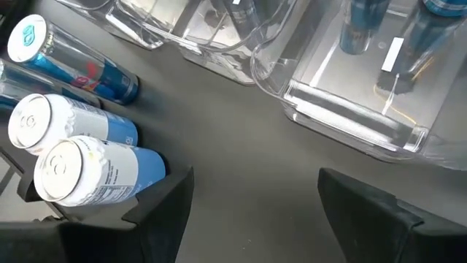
gripper aperture needed for the blue-and-silver soda can at (93, 171), in meters? Roughly is fine. Tell me briefly. -> The blue-and-silver soda can at (93, 171): about 0.06 meters.
How far does the camera sit from the blue-and-silver soda can at (93, 171), in meters? Roughly is fine. Tell me briefly. -> Close to 0.21 meters.
